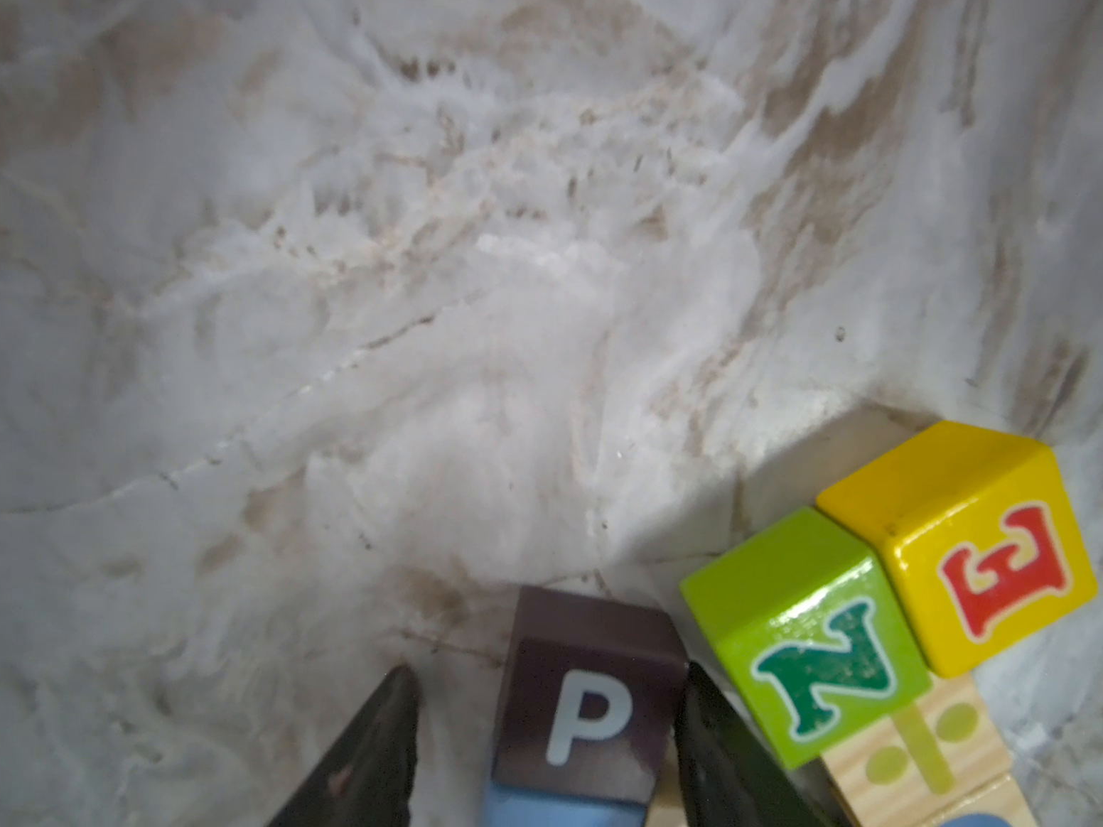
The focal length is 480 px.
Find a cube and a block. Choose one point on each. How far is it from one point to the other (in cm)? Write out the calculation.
Cube: at (593, 677), depth ≈ 8.2 cm
Block: at (958, 505), depth ≈ 7.6 cm
Gap in the image plane ≈ 6.4 cm
Depth gap = 8.2 − 7.6 = 0.6 cm
Distance = √(gap in the image plane² + depth gap²) = √(6.4² + 0.6²) = 6.4 cm
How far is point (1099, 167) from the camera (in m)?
0.085
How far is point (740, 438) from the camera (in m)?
0.091
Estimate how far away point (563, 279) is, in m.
0.084
